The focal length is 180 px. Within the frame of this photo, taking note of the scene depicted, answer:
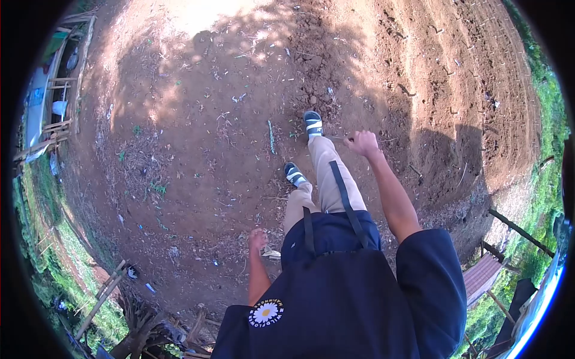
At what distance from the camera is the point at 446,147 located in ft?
4.052

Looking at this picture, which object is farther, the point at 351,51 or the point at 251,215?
the point at 251,215

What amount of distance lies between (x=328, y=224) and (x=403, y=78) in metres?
1.338

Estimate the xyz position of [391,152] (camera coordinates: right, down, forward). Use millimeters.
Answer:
(770, -223, 1302)

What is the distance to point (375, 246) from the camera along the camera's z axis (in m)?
0.477

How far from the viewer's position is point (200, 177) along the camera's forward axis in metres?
1.333

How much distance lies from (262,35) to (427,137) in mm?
1657

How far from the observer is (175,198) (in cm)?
134.8

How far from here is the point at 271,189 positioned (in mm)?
1469

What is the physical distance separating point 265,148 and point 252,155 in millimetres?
113

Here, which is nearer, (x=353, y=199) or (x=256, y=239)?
(x=353, y=199)

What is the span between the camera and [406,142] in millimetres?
1200

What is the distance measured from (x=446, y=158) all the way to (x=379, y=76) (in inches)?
37.92

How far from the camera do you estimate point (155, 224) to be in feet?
4.912

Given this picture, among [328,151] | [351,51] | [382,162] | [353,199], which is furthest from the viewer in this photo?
[351,51]

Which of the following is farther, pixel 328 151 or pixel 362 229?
pixel 328 151

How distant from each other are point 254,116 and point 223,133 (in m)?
0.266

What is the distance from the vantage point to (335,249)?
45.2cm

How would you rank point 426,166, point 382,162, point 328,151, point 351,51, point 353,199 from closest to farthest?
point 382,162, point 353,199, point 328,151, point 351,51, point 426,166

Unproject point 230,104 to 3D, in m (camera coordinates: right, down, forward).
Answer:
(-0.472, -0.564, 1.217)

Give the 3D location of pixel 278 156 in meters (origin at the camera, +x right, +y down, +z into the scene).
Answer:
(-0.123, -0.188, 1.382)

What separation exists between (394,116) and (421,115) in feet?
1.207

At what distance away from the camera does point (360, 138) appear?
0.547 m
